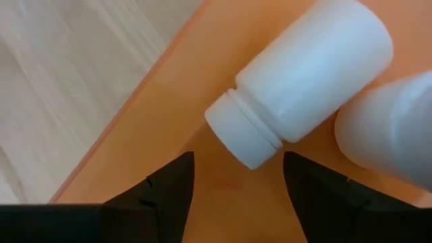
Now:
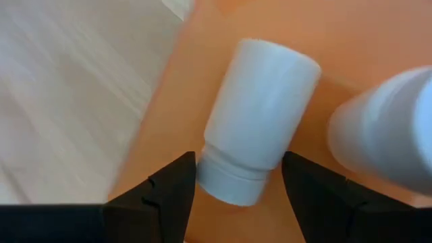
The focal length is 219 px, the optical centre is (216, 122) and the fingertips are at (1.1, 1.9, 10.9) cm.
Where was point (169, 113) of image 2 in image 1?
[179, 71]
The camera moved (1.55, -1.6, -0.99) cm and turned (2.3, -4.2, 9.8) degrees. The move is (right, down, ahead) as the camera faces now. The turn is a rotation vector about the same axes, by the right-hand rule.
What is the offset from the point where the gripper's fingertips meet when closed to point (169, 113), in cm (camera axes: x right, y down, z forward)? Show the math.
Same point in image 1: (179, 71)
Lens distortion: small
With the camera's turn undone = (179, 71) rotated by (-2.3, 4.2, -9.8) degrees = (188, 86)
Shift in y = 86 - 113 = -27 px
Pixels from centre = 86 - 122 = -36 px
Depth = (focal length * move down - pixels from centre * move ahead) / shift = (219 * (-1.6) - (-36) * (-0.99)) / (-27) = (-350.4 - 35.64) / (-27) = -386.04 / (-27) = 14.3 cm
Right of the camera = (x - centre x) * depth / focal length = (169 - 216) * 14.3 / 219 = -3.1 cm
Down from the camera = (y - centre y) * depth / focal length = (113 - 122) * 14.3 / 219 = -0.6 cm
From the fingertips = (right, down, depth) - fingertips = (-3.1, -0.6, 14.3) - (1.1, 1.9, 10.9) = (-4.2, -2.5, 3.4) cm
Would closing now pinch that exact spot? no
